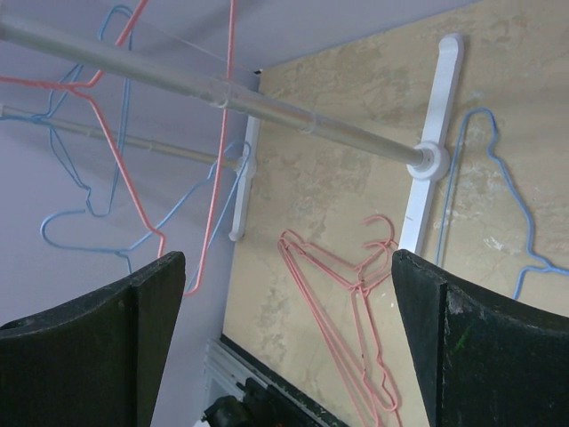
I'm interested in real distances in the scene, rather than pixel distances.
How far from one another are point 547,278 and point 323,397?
436mm

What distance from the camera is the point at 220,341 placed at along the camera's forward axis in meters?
0.950

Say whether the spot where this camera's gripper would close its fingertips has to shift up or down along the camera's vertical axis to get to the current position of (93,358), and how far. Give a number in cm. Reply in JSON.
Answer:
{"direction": "down", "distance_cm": 1.7}

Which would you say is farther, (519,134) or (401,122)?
(401,122)

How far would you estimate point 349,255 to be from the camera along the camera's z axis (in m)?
0.639

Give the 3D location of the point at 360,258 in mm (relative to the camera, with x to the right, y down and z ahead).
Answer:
(125, 72, 621)

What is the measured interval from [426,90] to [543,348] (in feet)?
1.870

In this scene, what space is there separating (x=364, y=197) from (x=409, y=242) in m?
0.130

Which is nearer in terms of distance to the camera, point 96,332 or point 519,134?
point 96,332

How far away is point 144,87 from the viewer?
775mm

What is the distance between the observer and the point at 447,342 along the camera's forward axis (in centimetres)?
9.7

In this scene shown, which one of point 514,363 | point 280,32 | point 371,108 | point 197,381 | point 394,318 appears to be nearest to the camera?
point 514,363

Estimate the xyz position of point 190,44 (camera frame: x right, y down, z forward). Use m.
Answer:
(-0.238, -0.416, 0.828)

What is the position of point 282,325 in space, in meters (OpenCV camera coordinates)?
(-0.017, 0.233, 0.760)

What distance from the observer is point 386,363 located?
564 mm

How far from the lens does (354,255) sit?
63.2 centimetres

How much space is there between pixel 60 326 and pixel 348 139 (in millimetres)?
368

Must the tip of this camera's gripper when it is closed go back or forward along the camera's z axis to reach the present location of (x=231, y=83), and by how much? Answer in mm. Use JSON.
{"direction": "forward", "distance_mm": 158}

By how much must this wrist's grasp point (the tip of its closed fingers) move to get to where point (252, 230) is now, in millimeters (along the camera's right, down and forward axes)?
(-92, 16, 722)

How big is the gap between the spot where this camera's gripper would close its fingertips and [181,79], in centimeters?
20.1

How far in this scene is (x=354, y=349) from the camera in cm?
61.2

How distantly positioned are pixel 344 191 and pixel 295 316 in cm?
27.9

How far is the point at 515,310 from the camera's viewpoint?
0.268 feet

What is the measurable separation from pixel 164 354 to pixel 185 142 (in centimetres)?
78.9

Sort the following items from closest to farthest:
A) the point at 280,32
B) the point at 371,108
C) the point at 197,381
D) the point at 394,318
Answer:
the point at 394,318
the point at 371,108
the point at 280,32
the point at 197,381

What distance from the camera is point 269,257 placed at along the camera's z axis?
0.813 m

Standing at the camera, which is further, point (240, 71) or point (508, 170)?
point (240, 71)
